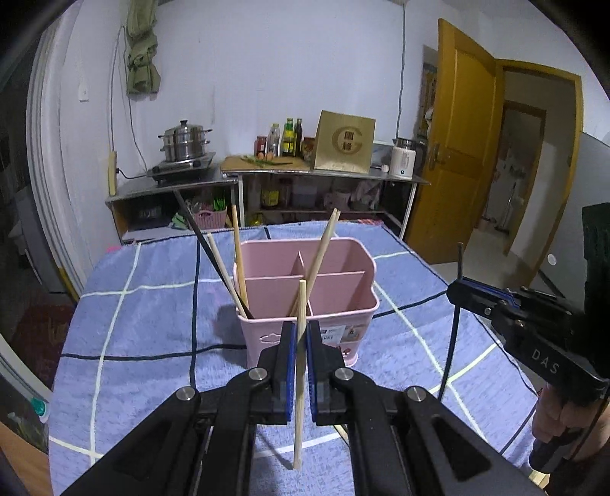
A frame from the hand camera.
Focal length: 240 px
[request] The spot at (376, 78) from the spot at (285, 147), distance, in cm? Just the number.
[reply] 84.6
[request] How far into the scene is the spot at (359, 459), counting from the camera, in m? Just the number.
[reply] 0.044
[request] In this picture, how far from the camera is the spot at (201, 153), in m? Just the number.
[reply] 1.081
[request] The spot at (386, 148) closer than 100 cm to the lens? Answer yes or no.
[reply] No
